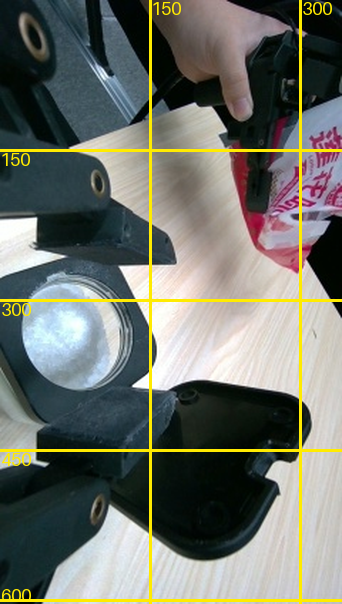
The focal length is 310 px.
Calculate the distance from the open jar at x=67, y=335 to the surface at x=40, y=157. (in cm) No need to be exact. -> approximately 11 centimeters
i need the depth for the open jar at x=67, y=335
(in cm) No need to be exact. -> approximately 15 centimeters
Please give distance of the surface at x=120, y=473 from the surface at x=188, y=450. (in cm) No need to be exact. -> approximately 6 centimeters
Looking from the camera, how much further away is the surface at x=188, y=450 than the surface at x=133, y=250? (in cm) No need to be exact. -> approximately 4 centimeters
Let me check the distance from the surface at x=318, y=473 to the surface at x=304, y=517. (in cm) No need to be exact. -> approximately 6 centimeters
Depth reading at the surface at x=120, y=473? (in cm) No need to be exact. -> approximately 7 centimeters
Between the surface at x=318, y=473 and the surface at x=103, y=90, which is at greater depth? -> the surface at x=103, y=90
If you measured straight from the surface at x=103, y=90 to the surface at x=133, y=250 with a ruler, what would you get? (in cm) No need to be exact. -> approximately 152 centimeters
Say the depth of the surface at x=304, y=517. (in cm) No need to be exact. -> approximately 35 centimeters
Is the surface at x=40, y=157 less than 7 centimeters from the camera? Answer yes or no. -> yes
